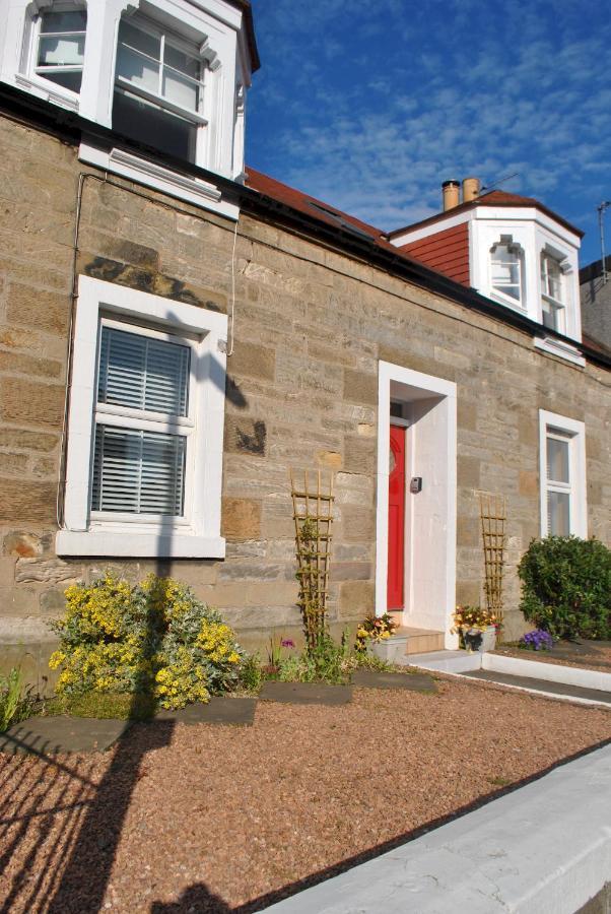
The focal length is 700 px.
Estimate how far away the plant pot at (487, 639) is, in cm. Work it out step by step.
Endpoints: (490, 625), (486, 652)
Physical span ≈ 28.4 cm
Span in the image = √((490 - 486)² + (652 - 625)²) = 27 px
Depth = focal length × physical span / span in the image = 700 × 28.4 / 27 = 736.3 cm
